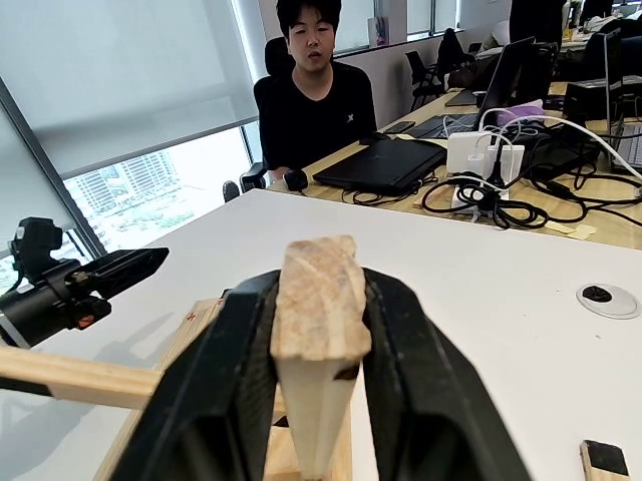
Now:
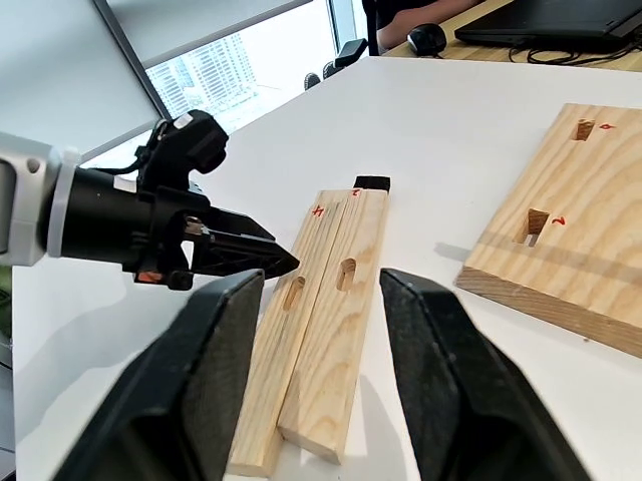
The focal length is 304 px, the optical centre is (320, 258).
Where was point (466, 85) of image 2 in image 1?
[309, 218]
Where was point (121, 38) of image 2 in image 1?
[40, 155]
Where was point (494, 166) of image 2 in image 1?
hidden
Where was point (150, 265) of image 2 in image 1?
moved
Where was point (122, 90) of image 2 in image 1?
[35, 199]
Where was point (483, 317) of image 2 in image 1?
hidden
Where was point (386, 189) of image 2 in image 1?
hidden
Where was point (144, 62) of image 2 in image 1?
[62, 174]
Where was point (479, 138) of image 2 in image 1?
hidden
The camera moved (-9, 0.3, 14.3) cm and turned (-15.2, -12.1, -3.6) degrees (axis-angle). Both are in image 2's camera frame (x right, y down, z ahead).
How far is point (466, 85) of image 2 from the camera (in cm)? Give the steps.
In image 1: (309, 218)
Lens distortion: small
Corrected for the turn = (309, 218) rotated by (15.2, 12.1, 3.6) degrees = (381, 131)
Shift in x = 381 − 466 = -85 px
Pixels from centre = 381 − 320 = 61 px
Depth = (focal length × move right − pixels from centre × move ahead) ÷ shift = (304 × (-9) − 61 × 14.3) ÷ (-85) = (-2736 − 872.3) ÷ (-85) = -3608.3 ÷ (-85) = 42.5 cm
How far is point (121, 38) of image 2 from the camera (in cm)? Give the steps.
In image 1: (40, 155)
Lens distortion: small
Corrected for the turn = (40, 155) rotated by (15.2, 12.1, 3.6) degrees = (123, 64)
Shift in y = 64 − 38 = 26 px
Pixels from centre = 64 − 258 = -194 px
Depth = (focal length × move down − pixels from centre × move ahead) ÷ shift = (304 × 0.3 − (-194) × 14.3) ÷ 26 = (91.2 − (-2774.2)) ÷ 26 = 2865.4 ÷ 26 = 110.2 cm
